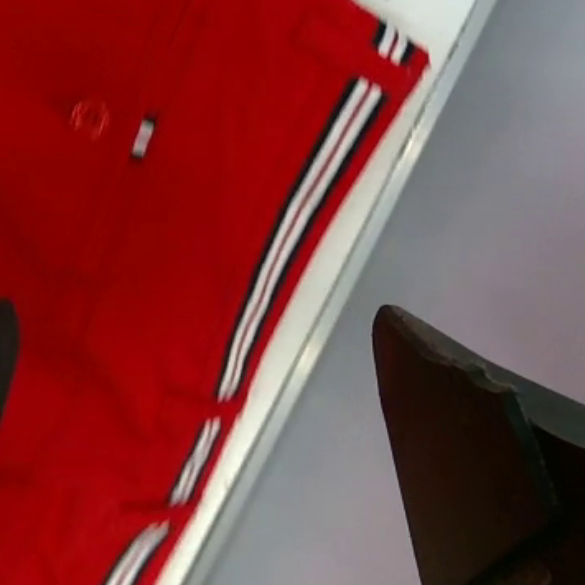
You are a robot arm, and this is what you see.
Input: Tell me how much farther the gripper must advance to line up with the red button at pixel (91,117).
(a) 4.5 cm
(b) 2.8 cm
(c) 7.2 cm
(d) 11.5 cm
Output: (d)
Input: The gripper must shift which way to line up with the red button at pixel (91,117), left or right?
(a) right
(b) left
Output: (b)
